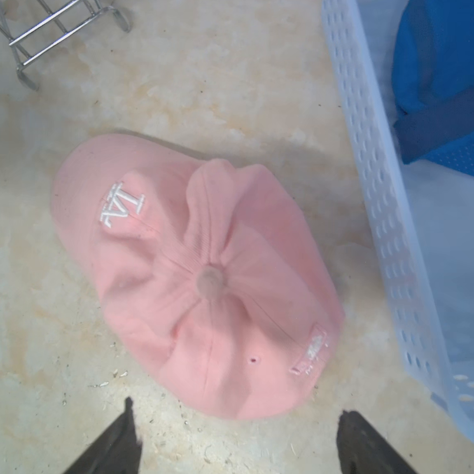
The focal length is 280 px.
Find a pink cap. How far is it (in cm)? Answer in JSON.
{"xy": [186, 237], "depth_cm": 15.9}
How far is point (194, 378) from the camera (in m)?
0.16
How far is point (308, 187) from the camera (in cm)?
23.9
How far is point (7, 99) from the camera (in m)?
0.30
